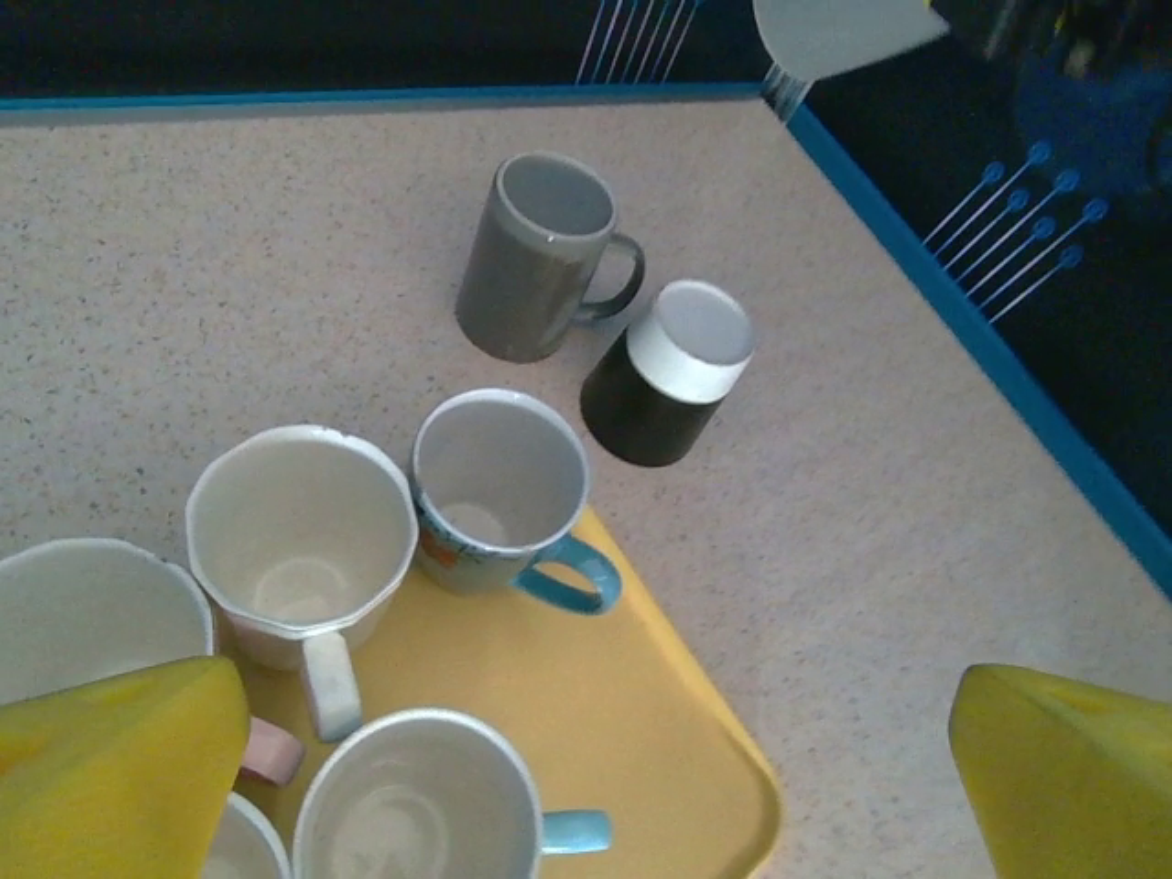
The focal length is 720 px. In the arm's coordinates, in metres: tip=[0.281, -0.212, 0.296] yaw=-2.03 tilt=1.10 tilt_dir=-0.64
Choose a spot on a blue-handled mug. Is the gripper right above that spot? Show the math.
Blue-handled mug: pixel (499, 462)
Where the gripper would land: (387, 847)
Offset right in the image ≈ 0.023 m
Offset up in the image ≈ 0.171 m
Image right, in the arm's axes = (cos(yaw), sin(yaw)) = (cos(-2.03), sin(-2.03)) = (-0.443, -0.896)
Image up, in the arm's axes = (-sin(yaw), cos(yaw)) = (0.896, -0.443)
Move = offset right * image right + offset up * image up = 0.023 * (-0.443, -0.896) + 0.171 * (0.896, -0.443) = (0.143, -0.096) m
Target = tip + move = (0.281, -0.212) + (0.143, -0.096) = (0.424, -0.308) m
Distance to move = sqrt(0.143^2 + (-0.096)^2) = 0.172 m
Lined up (within 0.02 m)? 0.172 >= 0.02, so no
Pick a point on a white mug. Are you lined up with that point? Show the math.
White mug: pixel (303, 531)
Where the gripper would land: (387, 847)
Offset right in the image ≈ -0.063 m
Offset up in the image ≈ 0.123 m
Image right, in the arm's axes = (cos(yaw), sin(yaw)) = (cos(-2.03), sin(-2.03)) = (-0.443, -0.896)
Image up, in the arm's axes = (-sin(yaw), cos(yaw)) = (0.896, -0.443)
Move = offset right * image right + offset up * image up = -0.063 * (-0.443, -0.896) + 0.123 * (0.896, -0.443) = (0.138, 0.002) m
Target = tip + move = (0.281, -0.212) + (0.138, 0.002) = (0.419, -0.210) m
Distance to move = sqrt(0.138^2 + 0.002^2) = 0.138 m
Lined up (within 0.02 m)? 0.138 >= 0.02, so no
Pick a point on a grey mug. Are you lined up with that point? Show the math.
Grey mug: pixel (546, 220)
Where the gripper would land: (387, 847)
Offset right in the image ≈ 0.028 m
Offset up in the image ≈ 0.309 m
Image right, in the arm's axes = (cos(yaw), sin(yaw)) = (cos(-2.03), sin(-2.03)) = (-0.443, -0.896)
Image up, in the arm's axes = (-sin(yaw), cos(yaw)) = (0.896, -0.443)
Move = offset right * image right + offset up * image up = 0.028 * (-0.443, -0.896) + 0.309 * (0.896, -0.443) = (0.264, -0.162) m
Target = tip + move = (0.281, -0.212) + (0.264, -0.162) = (0.545, -0.374) m
Distance to move = sqrt(0.264^2 + (-0.162)^2) = 0.310 m
Lined up (within 0.02 m)? 0.310 >= 0.02, so no
